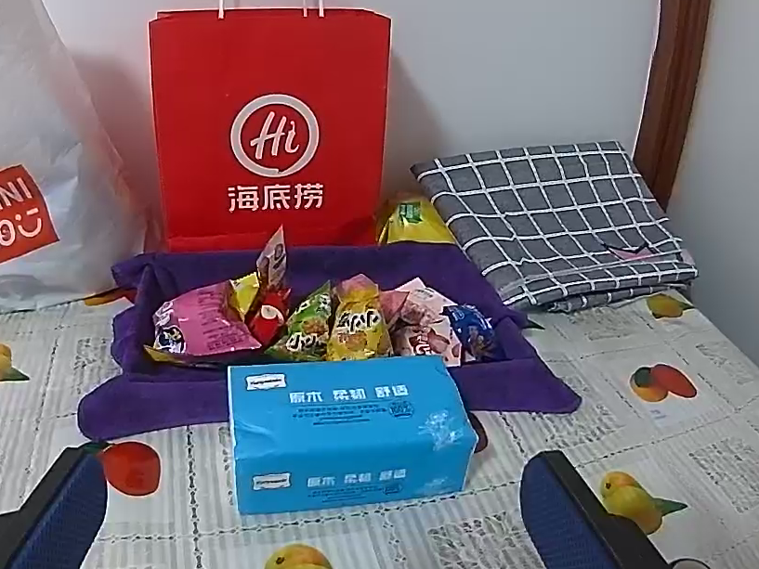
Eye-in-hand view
> Determine the length of the blue tissue pack. Roughly is fine.
6 inches.
> Looking at the picture, what's the actual width of the blue tissue pack?
a: 4 inches
b: 12 inches
c: 7 inches
d: 21 inches
a
> Distance of the red paper bag at (x=268, y=101) relative to the purple towel at (x=150, y=394)?
a: 11 inches
b: 17 inches
a
> Which is closer: the red paper bag at (x=268, y=101), the purple towel?
a: the red paper bag
b: the purple towel
b
